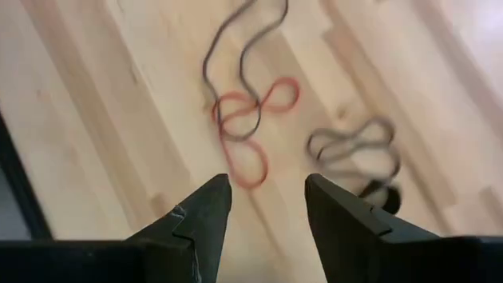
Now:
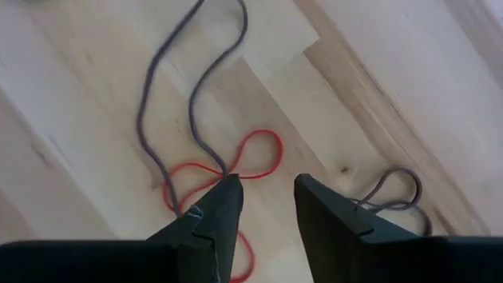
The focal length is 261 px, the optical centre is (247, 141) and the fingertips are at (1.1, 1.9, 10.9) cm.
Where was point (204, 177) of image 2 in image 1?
[242, 106]
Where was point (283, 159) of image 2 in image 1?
[298, 102]
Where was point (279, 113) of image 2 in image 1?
[300, 71]
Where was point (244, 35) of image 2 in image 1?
[284, 18]
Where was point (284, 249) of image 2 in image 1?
[292, 167]
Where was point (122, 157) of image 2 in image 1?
[188, 85]
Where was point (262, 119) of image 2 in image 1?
[288, 72]
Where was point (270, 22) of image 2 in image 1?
[302, 13]
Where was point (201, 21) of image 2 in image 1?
[258, 6]
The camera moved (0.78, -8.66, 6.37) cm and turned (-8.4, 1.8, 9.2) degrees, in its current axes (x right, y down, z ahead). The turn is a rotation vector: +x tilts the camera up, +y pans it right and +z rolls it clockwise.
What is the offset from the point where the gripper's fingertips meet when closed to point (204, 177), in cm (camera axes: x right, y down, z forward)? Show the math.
Same point in image 1: (242, 106)
Lens distortion: small
Without the rotation = (242, 106) rotated by (8.4, -1.8, -9.2) degrees = (225, 68)
Disparity in y = 68 − 177 = -109 px
Pixels from centre = 68 − 141 = -73 px
Depth = (focal length × move down − pixels from centre × move ahead) ÷ disparity = (261 × (-8.66) − (-73) × 6.37) ÷ (-109) = (-2260.26 − (-465.01)) ÷ (-109) = -1795.25 ÷ (-109) = 16.5 cm
Right of the camera = (x − centre x) × depth ÷ focal length = (204 − 247) × 16.5 ÷ 261 = -2.7 cm
Down from the camera = (y − centre y) × depth ÷ focal length = (177 − 141) × 16.5 ÷ 261 = 2.3 cm
From the fingertips = (right, down, depth) − fingertips = (-2.7, 2.3, 16.5) − (1.1, 1.9, 10.9) = (-3.8, 0.4, 5.6) cm
Between the fingers? no
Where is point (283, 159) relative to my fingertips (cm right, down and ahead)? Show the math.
Same point in image 1: (298, 102)
Lens distortion: small
Without the rotation = (298, 102) rotated by (8.4, -1.8, -9.2) degrees = (281, 55)
Disparity in y = 55 − 159 = -104 px
Pixels from centre = 55 − 141 = -86 px
Depth = (focal length × move down − pixels from centre × move ahead) ÷ disparity = (261 × (-8.66) − (-86) × 6.37) ÷ (-104) = (-2260.26 − (-547.82)) ÷ (-104) = -1712.44 ÷ (-104) = 16.5 cm
Right of the camera = (x − centre x) × depth ÷ focal length = (283 − 247) × 16.5 ÷ 261 = 2.3 cm
Down from the camera = (y − centre y) × depth ÷ focal length = (159 − 141) × 16.5 ÷ 261 = 1.1 cm
From the fingertips = (right, down, depth) − fingertips = (2.3, 1.1, 16.5) − (1.1, 1.9, 10.9) = (1.2, -0.8, 5.6) cm
Between the fingers? no
